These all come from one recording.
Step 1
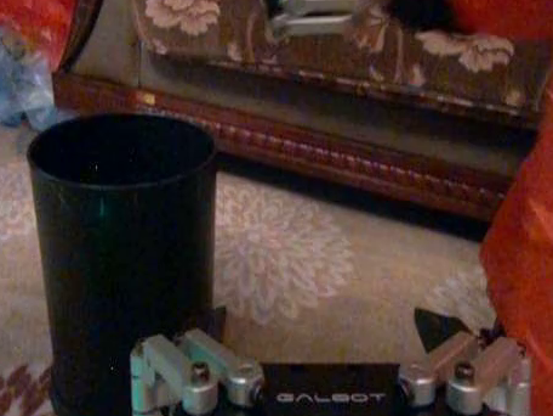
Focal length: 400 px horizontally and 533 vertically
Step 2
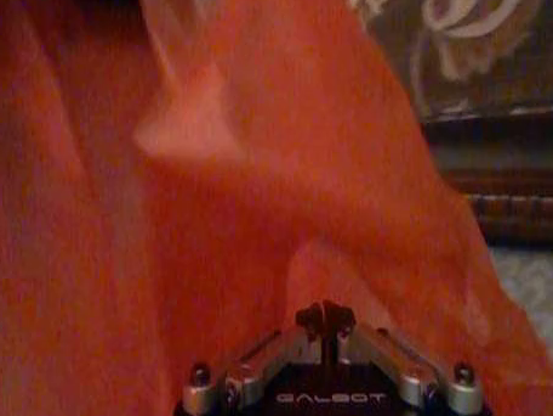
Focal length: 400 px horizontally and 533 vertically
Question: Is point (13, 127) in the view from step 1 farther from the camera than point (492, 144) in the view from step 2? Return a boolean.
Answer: true

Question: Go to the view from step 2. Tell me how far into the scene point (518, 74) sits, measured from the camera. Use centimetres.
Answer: 45.3

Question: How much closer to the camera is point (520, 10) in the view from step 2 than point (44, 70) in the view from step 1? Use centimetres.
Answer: 72.7

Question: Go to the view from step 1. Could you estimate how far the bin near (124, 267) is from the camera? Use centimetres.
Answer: 43.9

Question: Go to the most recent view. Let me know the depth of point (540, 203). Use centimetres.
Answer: 58.3

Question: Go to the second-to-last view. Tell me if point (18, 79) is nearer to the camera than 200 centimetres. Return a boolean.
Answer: true

